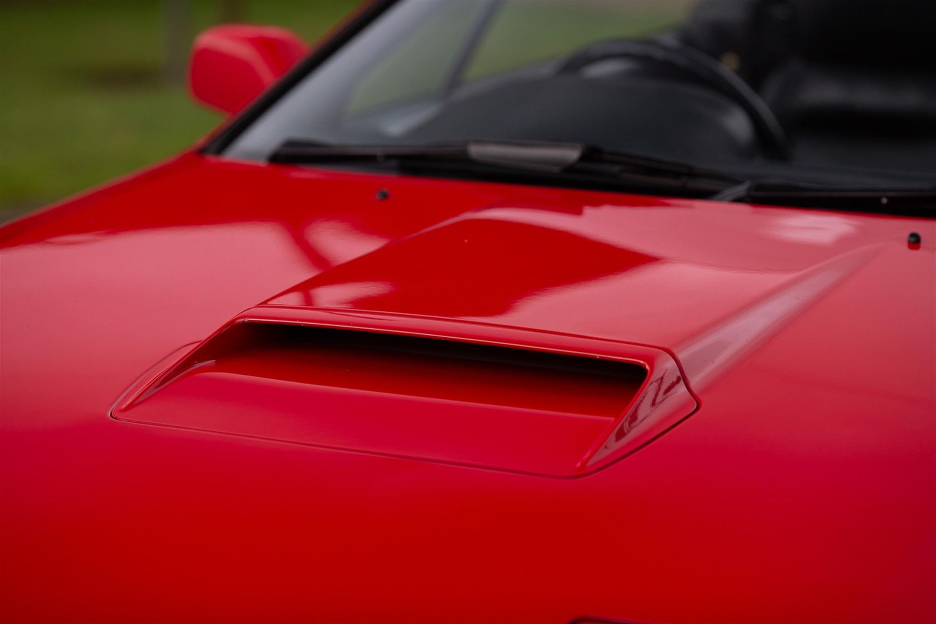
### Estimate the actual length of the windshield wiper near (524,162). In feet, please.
1.6 ft

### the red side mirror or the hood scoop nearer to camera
the hood scoop

